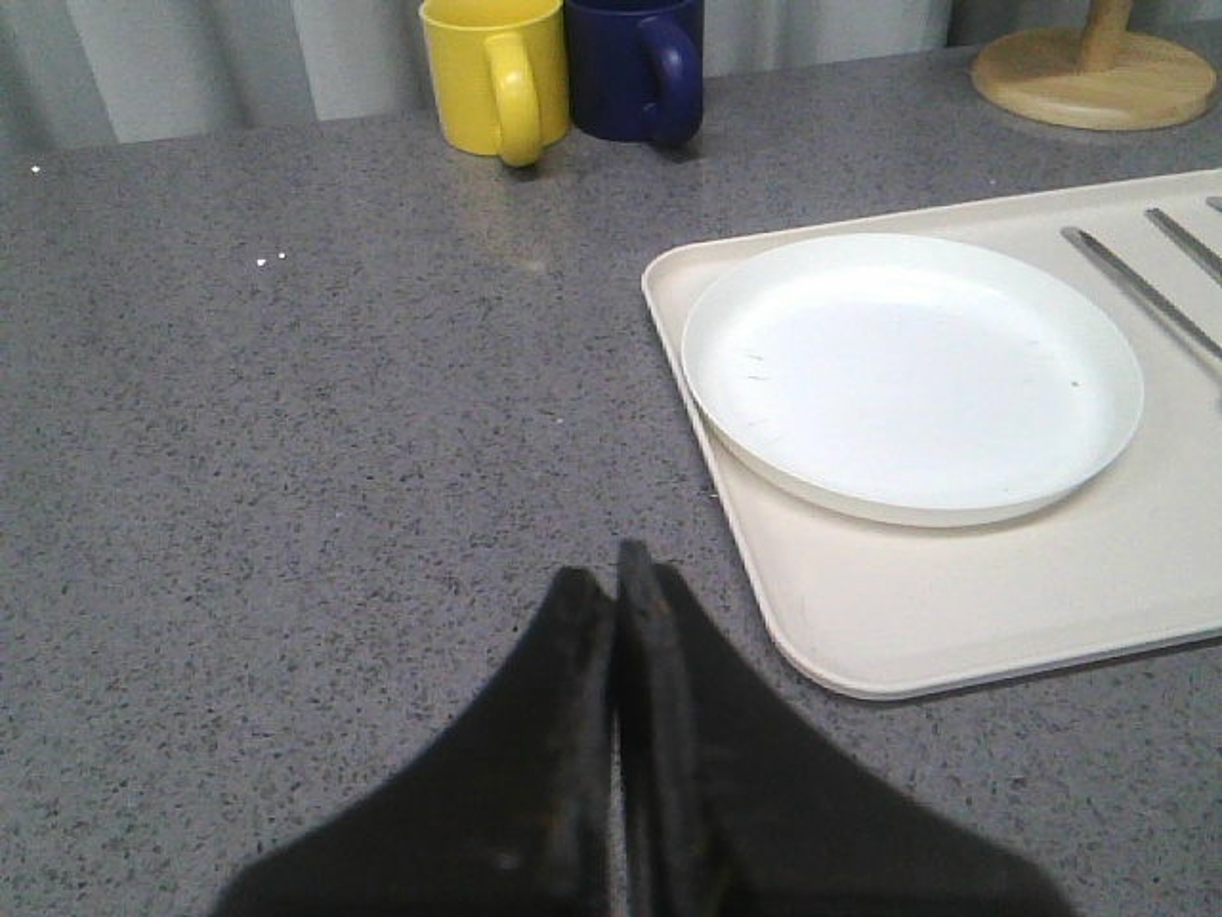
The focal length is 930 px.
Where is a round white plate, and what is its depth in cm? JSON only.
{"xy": [915, 375], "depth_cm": 40.8}
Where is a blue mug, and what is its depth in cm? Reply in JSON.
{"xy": [634, 62], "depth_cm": 56.4}
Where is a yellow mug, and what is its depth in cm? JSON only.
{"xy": [497, 75], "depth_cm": 53.5}
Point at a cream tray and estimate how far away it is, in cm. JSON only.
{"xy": [995, 595], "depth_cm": 32.2}
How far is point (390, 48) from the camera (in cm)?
63.9
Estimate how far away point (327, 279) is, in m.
0.497
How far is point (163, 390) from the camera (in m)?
0.433
